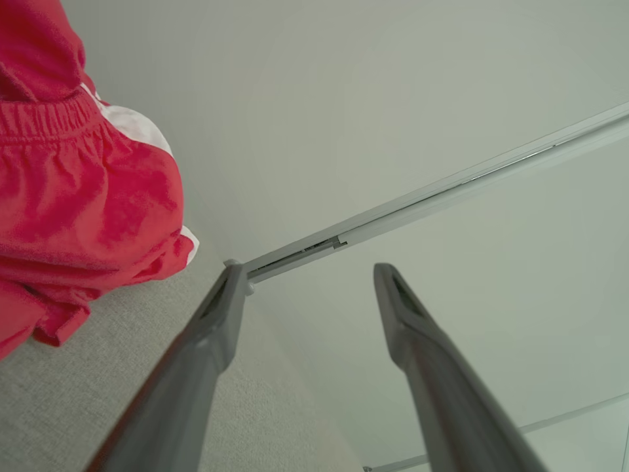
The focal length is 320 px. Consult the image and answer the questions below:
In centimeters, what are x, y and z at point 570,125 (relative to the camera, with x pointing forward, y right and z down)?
(59.9, 49.2, -21.2)

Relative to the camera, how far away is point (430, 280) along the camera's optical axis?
0.81m

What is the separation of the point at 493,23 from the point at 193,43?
52.3 centimetres

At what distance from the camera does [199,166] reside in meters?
0.67

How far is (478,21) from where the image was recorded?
53.6 centimetres

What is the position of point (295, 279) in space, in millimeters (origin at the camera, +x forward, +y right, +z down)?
(816, -48, 111)

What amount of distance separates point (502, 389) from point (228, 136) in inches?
42.32

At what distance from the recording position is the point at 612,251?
2.505 feet

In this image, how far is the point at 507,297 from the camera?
0.83 meters

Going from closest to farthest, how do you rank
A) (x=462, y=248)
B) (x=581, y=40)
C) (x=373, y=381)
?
1. (x=581, y=40)
2. (x=462, y=248)
3. (x=373, y=381)

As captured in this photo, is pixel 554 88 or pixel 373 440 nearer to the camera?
pixel 554 88

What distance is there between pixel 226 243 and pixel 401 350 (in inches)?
27.99

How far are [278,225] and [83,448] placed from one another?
23.30 inches

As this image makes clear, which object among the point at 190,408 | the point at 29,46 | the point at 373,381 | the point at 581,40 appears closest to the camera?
the point at 190,408

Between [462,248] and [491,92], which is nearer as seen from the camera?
[491,92]

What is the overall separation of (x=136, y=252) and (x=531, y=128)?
0.73 m

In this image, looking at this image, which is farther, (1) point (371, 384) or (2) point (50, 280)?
(1) point (371, 384)

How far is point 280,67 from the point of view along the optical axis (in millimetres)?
573

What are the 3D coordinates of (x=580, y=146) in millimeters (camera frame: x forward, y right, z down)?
(603, 515, -173)

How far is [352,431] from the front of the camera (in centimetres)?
112.3

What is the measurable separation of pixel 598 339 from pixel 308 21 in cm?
112.9

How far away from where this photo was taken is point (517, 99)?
59.9 cm

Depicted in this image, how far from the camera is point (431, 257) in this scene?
2.562ft
